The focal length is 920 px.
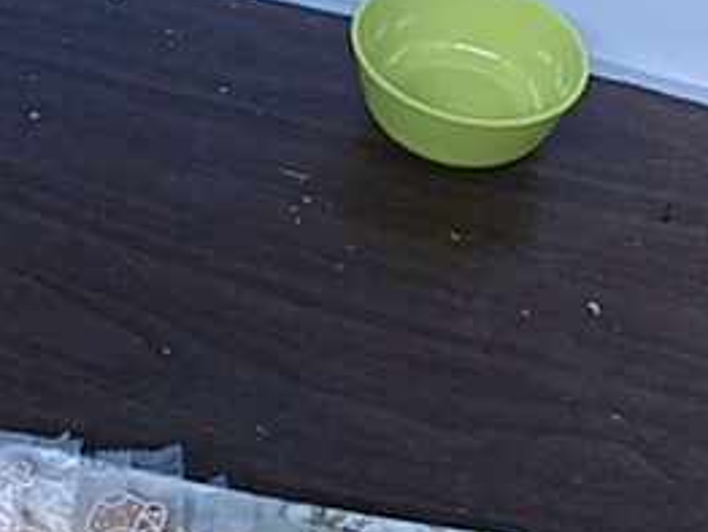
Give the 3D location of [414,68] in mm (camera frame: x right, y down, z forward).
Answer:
(31, -99, 454)

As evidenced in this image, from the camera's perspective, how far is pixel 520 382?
367 millimetres

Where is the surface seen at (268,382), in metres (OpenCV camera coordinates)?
(-0.033, 0.045, 0.354)

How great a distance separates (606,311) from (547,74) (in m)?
0.13

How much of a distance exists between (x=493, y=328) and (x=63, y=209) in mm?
195

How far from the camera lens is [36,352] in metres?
0.35

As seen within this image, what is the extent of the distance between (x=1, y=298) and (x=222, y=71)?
0.567 ft

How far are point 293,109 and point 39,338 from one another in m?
0.17

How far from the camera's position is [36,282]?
1.211ft

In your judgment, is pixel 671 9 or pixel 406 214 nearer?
pixel 406 214

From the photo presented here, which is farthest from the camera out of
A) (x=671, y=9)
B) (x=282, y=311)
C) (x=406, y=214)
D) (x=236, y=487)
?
(x=671, y=9)

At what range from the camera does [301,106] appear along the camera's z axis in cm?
45.3

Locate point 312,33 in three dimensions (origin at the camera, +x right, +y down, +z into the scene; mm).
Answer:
(-22, -127, 492)

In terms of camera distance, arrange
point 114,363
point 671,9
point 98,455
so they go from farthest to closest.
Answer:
point 671,9
point 114,363
point 98,455

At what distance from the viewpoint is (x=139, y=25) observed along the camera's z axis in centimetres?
48.2

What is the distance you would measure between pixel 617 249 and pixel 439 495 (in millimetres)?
153

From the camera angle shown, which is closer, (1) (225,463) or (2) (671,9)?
(1) (225,463)

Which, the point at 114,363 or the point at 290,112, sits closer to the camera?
the point at 114,363

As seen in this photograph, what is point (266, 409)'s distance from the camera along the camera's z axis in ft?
1.14

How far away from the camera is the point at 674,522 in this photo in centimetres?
33.3

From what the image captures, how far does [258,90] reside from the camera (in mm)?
457

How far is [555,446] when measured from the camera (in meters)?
0.35

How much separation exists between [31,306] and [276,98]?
0.17 metres
